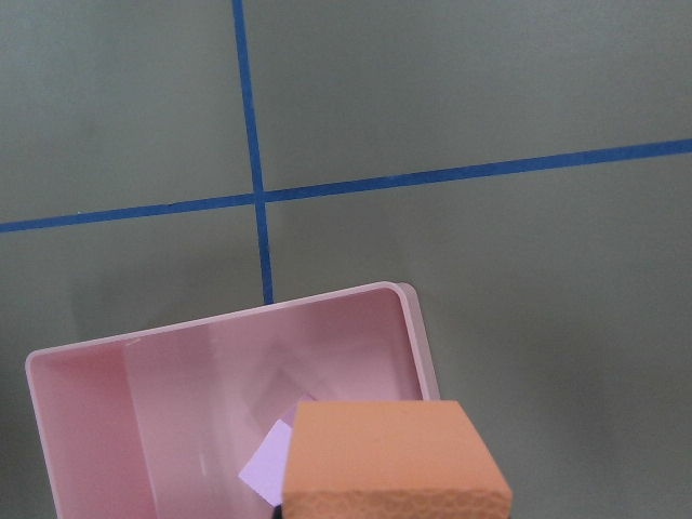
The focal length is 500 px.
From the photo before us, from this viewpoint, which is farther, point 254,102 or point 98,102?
point 98,102

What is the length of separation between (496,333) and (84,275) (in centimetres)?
41.3

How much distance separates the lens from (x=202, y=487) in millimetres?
488

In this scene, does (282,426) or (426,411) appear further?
(282,426)

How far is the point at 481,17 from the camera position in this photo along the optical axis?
39.8 centimetres

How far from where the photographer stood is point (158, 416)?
1.632 feet

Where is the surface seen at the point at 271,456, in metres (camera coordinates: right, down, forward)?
(-0.059, 0.159, 0.399)

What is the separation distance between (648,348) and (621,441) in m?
0.076

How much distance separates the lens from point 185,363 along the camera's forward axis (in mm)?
487

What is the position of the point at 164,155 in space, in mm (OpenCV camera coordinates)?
(-177, -100, 486)

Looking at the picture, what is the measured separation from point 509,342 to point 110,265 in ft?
1.288

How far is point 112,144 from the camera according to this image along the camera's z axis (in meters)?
0.501

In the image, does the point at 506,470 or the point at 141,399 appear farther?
the point at 141,399

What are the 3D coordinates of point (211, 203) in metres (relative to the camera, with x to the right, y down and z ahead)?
(-0.128, -0.051, 0.474)

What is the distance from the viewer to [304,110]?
0.444 m

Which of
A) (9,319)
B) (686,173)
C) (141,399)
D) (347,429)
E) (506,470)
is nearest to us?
(347,429)

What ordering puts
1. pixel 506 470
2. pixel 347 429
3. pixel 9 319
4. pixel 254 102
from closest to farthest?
pixel 347 429, pixel 506 470, pixel 254 102, pixel 9 319

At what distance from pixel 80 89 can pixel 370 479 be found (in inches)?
20.76

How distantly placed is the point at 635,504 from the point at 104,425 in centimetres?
46.5

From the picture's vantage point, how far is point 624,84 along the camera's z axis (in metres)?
0.372

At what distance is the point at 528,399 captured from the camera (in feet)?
1.326

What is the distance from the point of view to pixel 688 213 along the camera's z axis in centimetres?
36.6

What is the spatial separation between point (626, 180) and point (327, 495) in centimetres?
35.6
